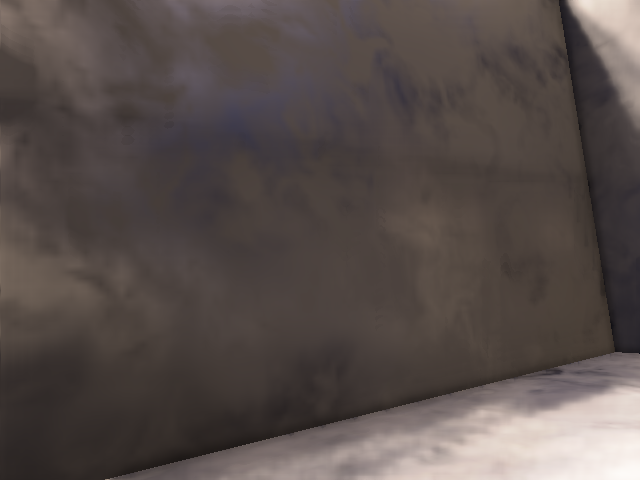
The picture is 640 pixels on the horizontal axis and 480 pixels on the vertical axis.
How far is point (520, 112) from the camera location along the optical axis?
0.294 metres

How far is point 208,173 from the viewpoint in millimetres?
179

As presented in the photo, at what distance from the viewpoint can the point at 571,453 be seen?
5.37 inches

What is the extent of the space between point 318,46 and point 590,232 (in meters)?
0.234

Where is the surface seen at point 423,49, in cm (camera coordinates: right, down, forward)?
(6.0, -11.0, 25.5)

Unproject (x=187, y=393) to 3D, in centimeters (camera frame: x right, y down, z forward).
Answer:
(-4.9, 5.6, 16.2)

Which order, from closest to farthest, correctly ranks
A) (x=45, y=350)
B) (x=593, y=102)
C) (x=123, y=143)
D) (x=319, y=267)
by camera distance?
(x=45, y=350) → (x=123, y=143) → (x=319, y=267) → (x=593, y=102)

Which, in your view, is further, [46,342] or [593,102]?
[593,102]

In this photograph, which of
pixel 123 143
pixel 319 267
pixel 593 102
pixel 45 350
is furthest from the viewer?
pixel 593 102

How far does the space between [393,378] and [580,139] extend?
241 millimetres

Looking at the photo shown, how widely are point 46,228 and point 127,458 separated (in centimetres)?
8.2

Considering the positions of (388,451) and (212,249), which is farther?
(212,249)

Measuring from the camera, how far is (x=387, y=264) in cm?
21.8

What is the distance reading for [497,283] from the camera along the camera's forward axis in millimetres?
257

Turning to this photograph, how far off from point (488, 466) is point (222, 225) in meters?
0.125

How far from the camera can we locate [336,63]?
8.71 inches

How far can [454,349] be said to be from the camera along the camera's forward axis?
0.232 meters

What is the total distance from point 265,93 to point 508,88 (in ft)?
0.586

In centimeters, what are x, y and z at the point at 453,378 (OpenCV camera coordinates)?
(6.9, 7.2, 22.9)

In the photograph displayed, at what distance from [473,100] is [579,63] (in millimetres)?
122

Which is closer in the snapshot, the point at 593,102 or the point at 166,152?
the point at 166,152

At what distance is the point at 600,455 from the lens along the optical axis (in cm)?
13.3

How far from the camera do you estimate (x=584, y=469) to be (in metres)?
0.124
